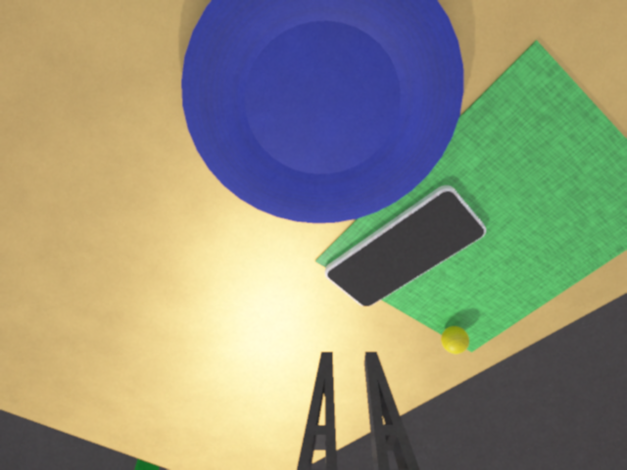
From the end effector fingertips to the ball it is 39 cm.
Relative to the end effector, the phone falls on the right.
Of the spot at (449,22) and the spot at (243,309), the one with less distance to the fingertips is the spot at (449,22).
